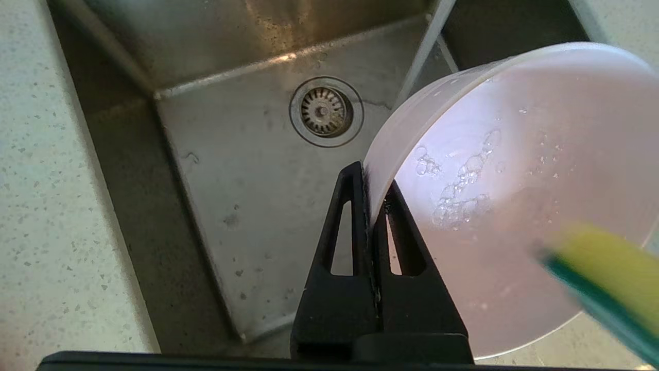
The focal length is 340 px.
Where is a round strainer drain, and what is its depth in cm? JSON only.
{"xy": [326, 108], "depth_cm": 52.8}
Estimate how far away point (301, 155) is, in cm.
49.7
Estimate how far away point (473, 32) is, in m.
0.43
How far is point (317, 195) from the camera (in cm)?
47.4
